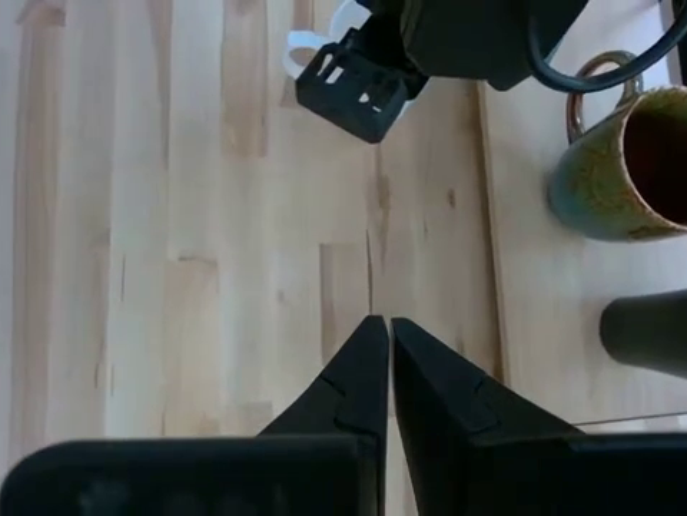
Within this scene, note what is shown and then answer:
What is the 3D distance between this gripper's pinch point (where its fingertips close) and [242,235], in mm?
324

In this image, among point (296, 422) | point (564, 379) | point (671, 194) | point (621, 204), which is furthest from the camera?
point (564, 379)

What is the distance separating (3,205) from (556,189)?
0.464 metres

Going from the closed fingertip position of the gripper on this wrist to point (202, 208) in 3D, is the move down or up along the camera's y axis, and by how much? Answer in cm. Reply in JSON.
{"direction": "up", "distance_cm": 6.2}

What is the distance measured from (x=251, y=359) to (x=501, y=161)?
28.1cm

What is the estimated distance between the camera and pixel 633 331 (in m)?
0.362

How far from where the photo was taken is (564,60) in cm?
43.3

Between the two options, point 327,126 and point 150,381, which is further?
point 327,126

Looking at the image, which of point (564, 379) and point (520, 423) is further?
point (564, 379)

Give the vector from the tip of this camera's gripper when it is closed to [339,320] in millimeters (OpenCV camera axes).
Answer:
(-16, 37, 308)

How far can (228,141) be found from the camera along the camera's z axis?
42.3 cm

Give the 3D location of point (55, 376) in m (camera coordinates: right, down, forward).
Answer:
(-0.233, 0.096, 0.380)

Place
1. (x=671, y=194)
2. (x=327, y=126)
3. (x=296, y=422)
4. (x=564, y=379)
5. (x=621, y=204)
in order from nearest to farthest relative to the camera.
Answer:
1. (x=296, y=422)
2. (x=621, y=204)
3. (x=671, y=194)
4. (x=564, y=379)
5. (x=327, y=126)

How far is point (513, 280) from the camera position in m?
0.403

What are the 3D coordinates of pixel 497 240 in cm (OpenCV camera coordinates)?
(13.6, -1.6, 40.7)

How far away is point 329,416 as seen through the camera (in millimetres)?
62

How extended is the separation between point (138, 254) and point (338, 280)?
0.568ft

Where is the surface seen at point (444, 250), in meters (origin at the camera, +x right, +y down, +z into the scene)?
(0.095, -0.007, 0.438)

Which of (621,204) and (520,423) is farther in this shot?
(621,204)

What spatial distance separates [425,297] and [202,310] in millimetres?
199

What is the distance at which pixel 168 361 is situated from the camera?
393mm

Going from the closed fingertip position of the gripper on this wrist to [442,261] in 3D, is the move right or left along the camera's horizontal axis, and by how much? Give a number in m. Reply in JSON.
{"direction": "right", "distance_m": 0.080}

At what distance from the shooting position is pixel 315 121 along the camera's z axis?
0.437 metres

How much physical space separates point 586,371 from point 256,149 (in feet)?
1.152

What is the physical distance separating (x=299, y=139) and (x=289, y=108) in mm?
32

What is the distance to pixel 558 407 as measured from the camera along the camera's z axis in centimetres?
39.1

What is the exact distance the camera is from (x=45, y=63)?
1.343ft
